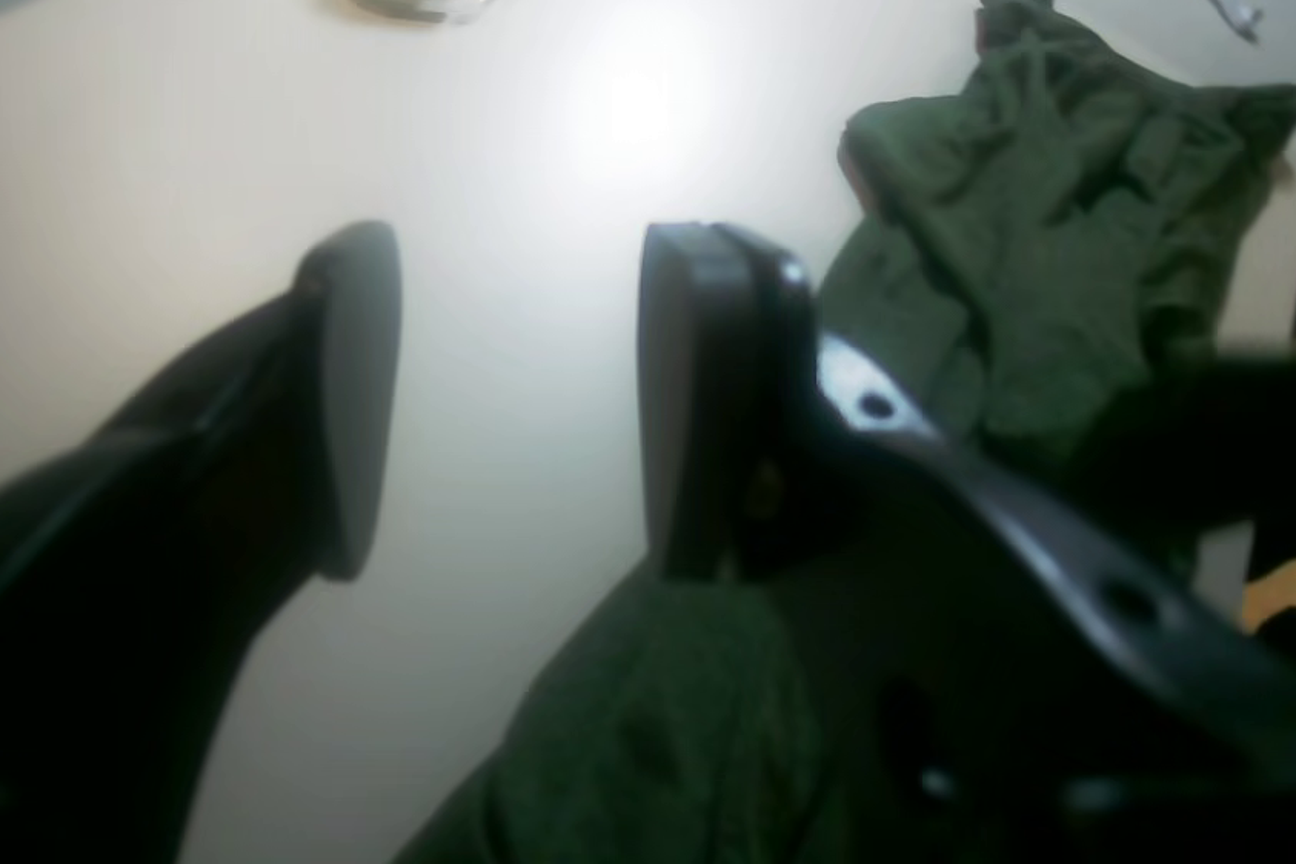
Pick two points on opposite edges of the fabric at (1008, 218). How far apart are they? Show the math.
Actual span ~ 18.8 cm
Opposite edges: (846, 154), (1220, 302)
Span in the image = sqrt((1220 - 846)**2 + (302 - 154)**2) = 402 px
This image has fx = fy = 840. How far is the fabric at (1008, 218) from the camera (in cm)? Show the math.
Depth = focal length * actual span / span in the image = 840 * 18.8 / 402 = 39.3 cm
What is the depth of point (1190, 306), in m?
0.37
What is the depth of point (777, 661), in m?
0.27
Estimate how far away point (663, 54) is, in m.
0.45
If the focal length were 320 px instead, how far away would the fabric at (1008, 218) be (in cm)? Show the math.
Depth = focal length * actual span / span in the image = 320 * 18.8 / 402 = 15.0 cm
